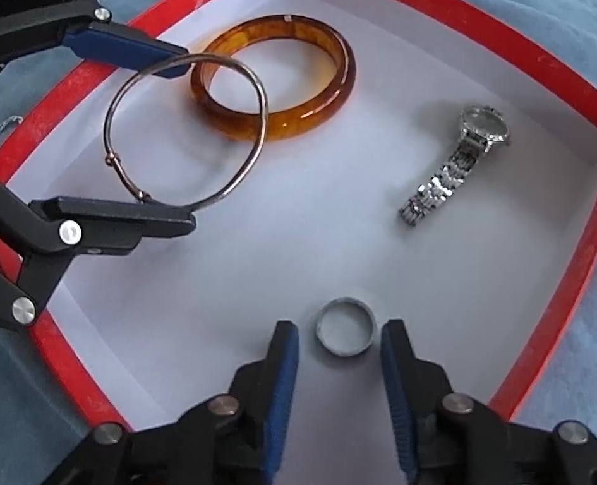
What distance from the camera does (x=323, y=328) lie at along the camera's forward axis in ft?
0.43

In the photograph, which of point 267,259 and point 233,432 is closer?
point 233,432

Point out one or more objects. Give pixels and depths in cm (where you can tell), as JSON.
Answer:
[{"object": "silver watch", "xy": [455, 168], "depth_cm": 14.4}, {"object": "thin silver bangle", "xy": [123, 101]}, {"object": "small silver ring", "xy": [344, 323]}, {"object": "amber bangle", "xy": [318, 52]}]

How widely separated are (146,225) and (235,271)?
0.120 ft

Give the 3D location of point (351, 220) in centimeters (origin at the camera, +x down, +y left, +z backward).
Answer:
(-0.8, -2.0, -14.4)

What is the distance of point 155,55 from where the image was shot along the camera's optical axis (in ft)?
0.48

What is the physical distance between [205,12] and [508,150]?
0.534ft

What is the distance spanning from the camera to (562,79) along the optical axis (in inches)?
4.87

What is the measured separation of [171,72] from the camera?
159 mm

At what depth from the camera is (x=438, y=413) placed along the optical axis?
7.3cm

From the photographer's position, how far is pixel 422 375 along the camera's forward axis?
0.09m

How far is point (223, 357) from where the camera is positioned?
130mm

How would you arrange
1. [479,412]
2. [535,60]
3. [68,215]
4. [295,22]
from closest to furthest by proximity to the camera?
1. [479,412]
2. [68,215]
3. [535,60]
4. [295,22]

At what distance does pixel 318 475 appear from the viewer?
0.11 meters

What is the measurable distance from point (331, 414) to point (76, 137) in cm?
16.4

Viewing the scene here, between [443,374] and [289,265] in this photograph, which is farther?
[289,265]

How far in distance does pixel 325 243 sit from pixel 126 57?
116 millimetres

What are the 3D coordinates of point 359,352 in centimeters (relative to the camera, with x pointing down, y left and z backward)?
(3.6, -1.9, -12.3)
